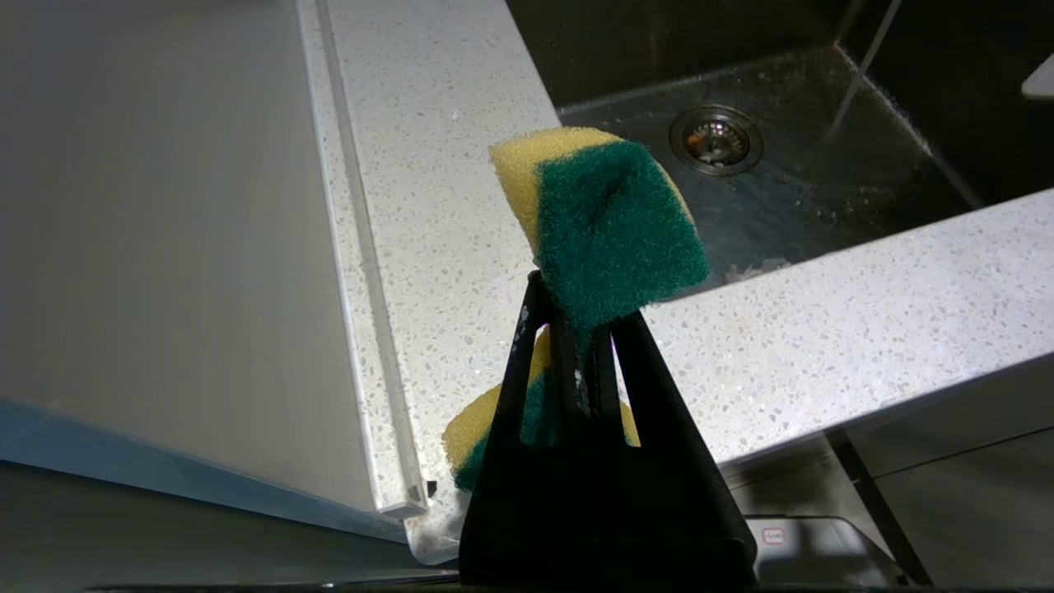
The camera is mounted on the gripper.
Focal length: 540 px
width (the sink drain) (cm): 12
